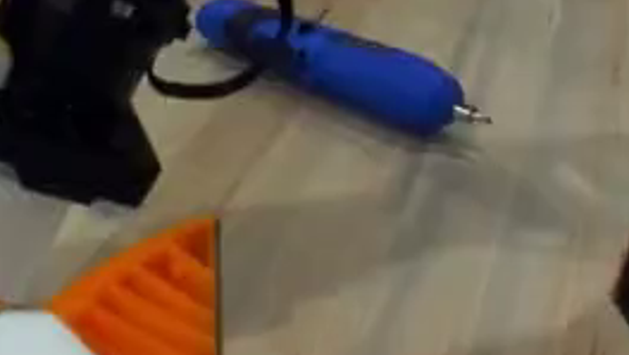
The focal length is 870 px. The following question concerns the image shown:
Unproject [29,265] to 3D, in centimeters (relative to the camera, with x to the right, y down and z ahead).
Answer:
(-10.3, 3.2, 30.3)

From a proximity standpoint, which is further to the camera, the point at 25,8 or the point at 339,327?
the point at 339,327

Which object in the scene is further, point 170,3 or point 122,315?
point 170,3

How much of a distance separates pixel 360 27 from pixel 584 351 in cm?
36.4

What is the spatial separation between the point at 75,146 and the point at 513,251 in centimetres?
27.6

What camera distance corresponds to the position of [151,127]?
21.62 inches

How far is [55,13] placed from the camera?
0.273m

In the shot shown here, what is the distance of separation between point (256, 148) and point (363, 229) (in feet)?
0.323

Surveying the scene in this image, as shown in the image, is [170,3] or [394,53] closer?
[170,3]

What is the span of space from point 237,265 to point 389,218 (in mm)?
99

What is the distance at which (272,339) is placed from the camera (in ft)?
1.313

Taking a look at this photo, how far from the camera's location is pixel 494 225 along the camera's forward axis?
498 mm

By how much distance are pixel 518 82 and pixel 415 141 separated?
12.8 cm

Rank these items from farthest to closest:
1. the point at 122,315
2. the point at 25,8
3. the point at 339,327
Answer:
the point at 339,327 → the point at 25,8 → the point at 122,315

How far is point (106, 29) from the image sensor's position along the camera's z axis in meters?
0.280

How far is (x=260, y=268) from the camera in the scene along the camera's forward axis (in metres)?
0.442

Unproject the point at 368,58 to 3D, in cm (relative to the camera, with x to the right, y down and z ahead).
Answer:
(3.3, -7.6, 56.7)

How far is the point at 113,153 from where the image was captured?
0.290m

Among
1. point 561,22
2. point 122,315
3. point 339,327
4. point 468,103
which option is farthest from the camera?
point 561,22

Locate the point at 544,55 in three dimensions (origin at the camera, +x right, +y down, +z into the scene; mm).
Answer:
(175, -93, 697)

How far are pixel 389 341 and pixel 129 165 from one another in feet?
0.569

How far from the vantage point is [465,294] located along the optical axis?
0.445 meters

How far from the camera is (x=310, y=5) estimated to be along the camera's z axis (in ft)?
2.422
